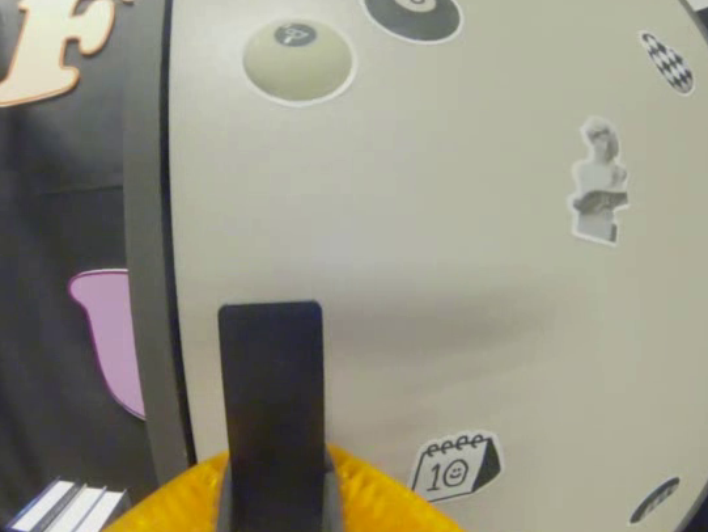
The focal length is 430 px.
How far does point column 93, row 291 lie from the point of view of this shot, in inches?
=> About 22 in from the camera.
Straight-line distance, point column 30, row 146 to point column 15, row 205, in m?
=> roughly 0.12 m
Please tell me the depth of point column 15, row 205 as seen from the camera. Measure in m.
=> About 0.53 m.
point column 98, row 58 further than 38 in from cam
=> No
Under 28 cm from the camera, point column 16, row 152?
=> No
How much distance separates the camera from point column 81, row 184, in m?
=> It's about 0.56 m away.
